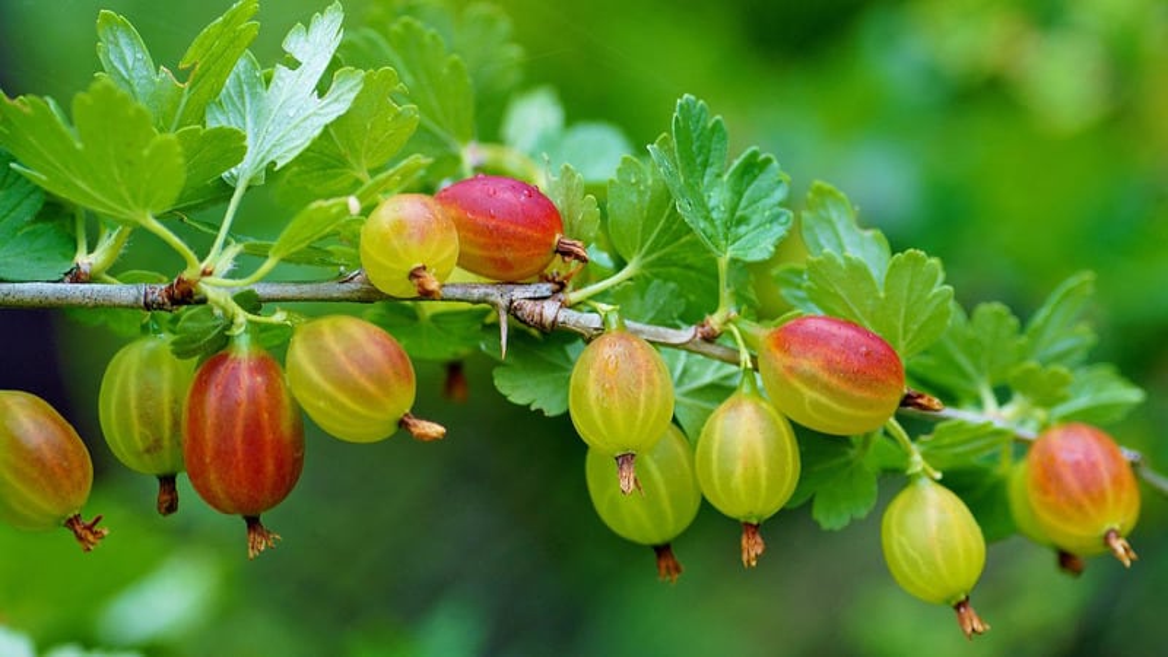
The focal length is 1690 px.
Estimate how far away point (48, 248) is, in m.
0.237
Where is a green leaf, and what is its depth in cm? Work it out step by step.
Position in the image: (721, 189)
Edges: (673, 114), (771, 253)
Apparent size = √((771 − 673)² + (253 − 114)²) = 170 px
Actual size ≈ 2.4 cm
Depth = focal length × actual size ÷ apparent size = 1690 × 2.4 ÷ 170 = 23.9 cm
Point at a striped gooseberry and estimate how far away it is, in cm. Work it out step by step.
Position in the image: (244, 435)
Edges: (235, 339), (253, 555)
Apparent size = √((253 − 235)² + (555 − 339)²) = 217 px
Actual size ≈ 2.8 cm
Depth = focal length × actual size ÷ apparent size = 1690 × 2.8 ÷ 217 = 21.8 cm
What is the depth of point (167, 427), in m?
0.232
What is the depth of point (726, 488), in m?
0.231
